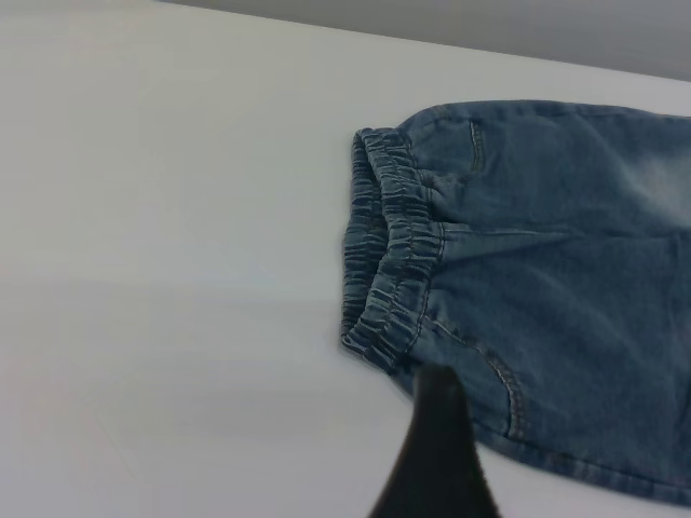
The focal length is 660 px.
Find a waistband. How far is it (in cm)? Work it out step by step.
Pixel: (388, 271)
Edge pixels: (345, 246), (441, 255)
Size in the image = √((441 - 345)² + (255 - 246)²) = 96 px
Physical size ≈ 7.6 cm
Depth = focal length · physical size / size in the image = 660 · 7.6 / 96 = 52.2 cm
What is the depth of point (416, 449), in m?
0.095
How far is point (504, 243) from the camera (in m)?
0.539
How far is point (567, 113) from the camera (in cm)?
66.9
